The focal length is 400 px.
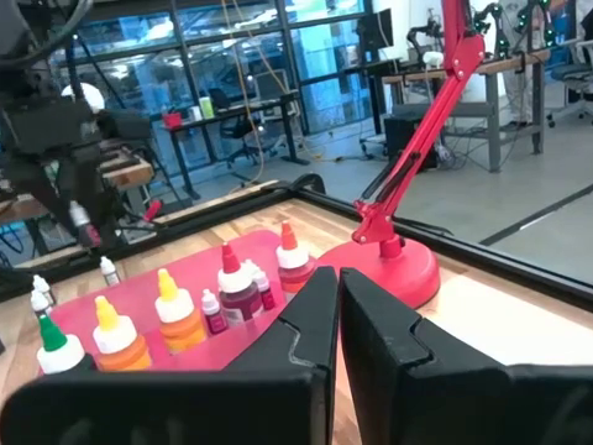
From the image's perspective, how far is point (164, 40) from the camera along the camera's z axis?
12.617 feet

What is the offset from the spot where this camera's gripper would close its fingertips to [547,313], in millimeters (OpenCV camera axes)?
(218, 65, 253)

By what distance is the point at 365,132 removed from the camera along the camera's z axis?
4.70 meters

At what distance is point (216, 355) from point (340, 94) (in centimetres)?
454.6

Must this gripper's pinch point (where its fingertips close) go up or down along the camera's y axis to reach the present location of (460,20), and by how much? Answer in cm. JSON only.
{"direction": "up", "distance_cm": 22.7}

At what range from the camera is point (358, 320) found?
3.23 inches

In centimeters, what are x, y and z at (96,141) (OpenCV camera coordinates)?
(-18.8, -7.7, 38.4)

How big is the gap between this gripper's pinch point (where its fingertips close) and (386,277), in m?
0.33

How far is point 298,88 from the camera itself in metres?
4.31

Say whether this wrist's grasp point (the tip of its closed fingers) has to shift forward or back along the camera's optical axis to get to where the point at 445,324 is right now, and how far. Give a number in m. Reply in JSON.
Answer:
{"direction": "forward", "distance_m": 0.266}

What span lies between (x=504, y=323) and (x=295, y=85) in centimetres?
418.0

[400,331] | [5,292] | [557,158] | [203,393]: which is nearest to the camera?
[203,393]

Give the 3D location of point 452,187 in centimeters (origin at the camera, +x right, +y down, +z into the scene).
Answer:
(116.4, -26.3, 296.5)

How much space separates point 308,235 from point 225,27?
3.88m

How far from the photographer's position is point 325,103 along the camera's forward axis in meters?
4.57

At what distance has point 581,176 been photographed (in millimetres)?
2626

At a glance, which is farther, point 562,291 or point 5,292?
point 5,292

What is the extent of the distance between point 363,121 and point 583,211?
9.528ft

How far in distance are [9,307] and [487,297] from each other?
0.68 meters

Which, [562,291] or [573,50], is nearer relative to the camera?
[562,291]

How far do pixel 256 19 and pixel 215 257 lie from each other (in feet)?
13.25

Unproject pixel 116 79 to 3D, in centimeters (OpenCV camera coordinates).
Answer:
(-169.6, -134.9, 382.5)

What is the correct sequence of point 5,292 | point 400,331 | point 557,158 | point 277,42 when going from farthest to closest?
point 277,42 > point 557,158 > point 5,292 > point 400,331

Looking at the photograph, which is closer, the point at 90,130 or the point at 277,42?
the point at 90,130

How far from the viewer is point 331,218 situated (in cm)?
71.3

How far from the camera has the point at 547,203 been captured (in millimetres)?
2358

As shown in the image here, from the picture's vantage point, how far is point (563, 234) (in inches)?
78.57
